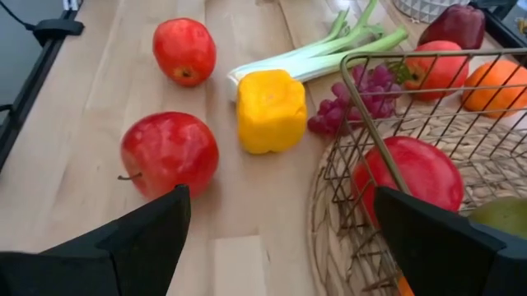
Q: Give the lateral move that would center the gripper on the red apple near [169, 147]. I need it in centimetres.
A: left: 8.3
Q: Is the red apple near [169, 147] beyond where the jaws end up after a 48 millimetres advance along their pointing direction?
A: yes
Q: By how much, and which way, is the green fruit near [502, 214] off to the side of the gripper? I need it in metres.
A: right: 0.177
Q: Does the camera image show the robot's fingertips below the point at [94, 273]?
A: no
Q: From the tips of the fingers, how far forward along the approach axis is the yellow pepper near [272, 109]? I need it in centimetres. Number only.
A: 14.0
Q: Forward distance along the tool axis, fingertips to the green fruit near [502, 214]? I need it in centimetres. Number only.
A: 8.0
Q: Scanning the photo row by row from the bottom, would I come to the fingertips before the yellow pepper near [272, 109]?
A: yes
